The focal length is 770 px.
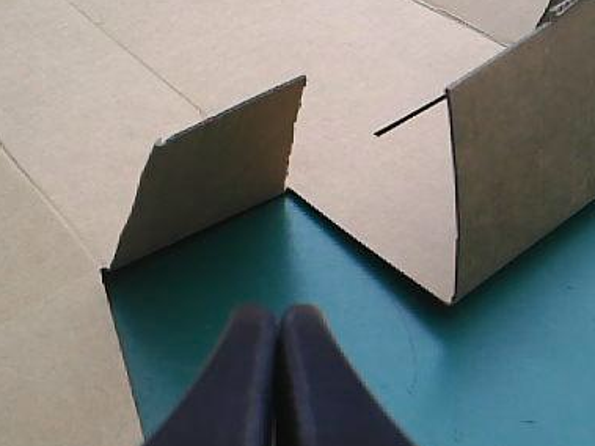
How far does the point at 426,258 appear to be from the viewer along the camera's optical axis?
34.9 cm

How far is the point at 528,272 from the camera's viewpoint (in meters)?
0.345

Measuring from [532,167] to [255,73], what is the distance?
189 mm

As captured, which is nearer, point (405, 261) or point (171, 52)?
point (405, 261)

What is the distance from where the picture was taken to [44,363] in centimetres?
30.9

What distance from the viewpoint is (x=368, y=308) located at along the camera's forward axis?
1.081 feet

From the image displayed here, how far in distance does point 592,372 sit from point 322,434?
0.253 metres

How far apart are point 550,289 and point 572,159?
5.6 centimetres

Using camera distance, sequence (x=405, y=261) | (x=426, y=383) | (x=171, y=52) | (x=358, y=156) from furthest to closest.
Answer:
(x=171, y=52)
(x=358, y=156)
(x=405, y=261)
(x=426, y=383)

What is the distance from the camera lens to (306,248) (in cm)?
35.3

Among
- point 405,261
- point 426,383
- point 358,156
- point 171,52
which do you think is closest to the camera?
point 426,383

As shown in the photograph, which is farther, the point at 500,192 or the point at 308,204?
the point at 308,204

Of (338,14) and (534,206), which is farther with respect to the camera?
(338,14)

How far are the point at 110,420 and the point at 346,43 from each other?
0.272 metres

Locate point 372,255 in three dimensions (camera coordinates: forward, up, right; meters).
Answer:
(0.351, -0.014, 0.034)

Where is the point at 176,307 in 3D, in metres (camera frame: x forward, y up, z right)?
(0.329, -0.035, -0.051)

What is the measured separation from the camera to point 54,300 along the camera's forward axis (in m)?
0.330

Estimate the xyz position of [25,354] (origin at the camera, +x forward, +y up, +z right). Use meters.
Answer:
(0.311, -0.052, -0.108)

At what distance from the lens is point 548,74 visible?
0.968 feet

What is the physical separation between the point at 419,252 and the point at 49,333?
6.39 inches

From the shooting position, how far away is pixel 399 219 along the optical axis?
36.5 centimetres

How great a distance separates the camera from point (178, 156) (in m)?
0.285
